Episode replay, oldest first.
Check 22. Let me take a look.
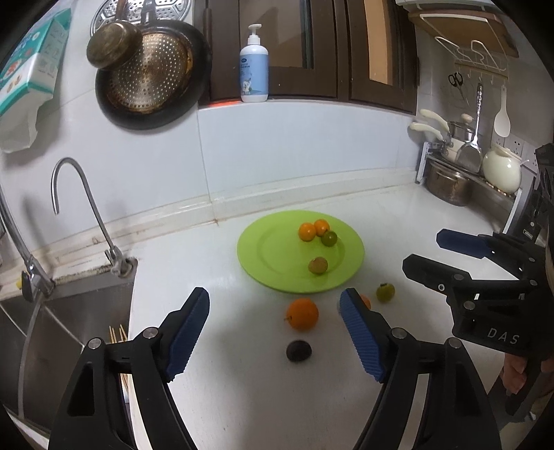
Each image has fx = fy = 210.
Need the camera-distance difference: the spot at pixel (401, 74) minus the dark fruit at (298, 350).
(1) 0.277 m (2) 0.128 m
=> (1) 0.277 m
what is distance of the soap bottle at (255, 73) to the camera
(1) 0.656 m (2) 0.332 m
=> (2) 0.332 m
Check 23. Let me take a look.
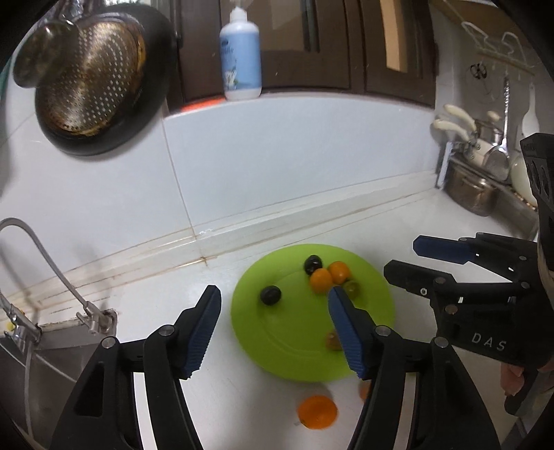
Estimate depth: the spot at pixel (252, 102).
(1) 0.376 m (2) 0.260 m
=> (2) 0.260 m
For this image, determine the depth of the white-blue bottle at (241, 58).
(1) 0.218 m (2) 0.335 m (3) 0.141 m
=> (1) 0.218 m
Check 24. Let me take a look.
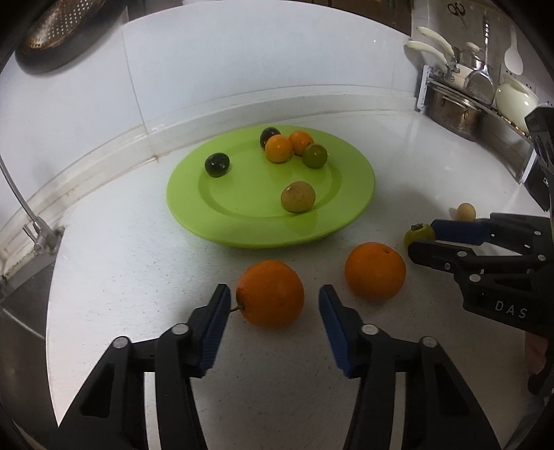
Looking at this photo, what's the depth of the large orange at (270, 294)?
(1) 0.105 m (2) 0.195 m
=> (1) 0.105 m
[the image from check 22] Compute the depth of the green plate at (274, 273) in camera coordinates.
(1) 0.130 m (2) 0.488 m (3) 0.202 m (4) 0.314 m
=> (4) 0.314 m
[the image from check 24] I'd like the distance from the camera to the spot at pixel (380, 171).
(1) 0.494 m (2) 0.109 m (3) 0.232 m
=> (3) 0.232 m
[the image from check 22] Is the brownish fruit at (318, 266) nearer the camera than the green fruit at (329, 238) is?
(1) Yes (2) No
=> (1) Yes
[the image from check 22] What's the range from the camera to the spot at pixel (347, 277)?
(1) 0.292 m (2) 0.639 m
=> (1) 0.292 m
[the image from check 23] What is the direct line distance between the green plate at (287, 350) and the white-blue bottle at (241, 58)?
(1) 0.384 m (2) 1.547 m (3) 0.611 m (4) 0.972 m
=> (1) 0.384 m
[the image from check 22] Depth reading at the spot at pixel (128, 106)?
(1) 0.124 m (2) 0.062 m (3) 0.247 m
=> (3) 0.247 m
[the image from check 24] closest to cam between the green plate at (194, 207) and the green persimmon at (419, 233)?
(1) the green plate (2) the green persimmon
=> (2) the green persimmon
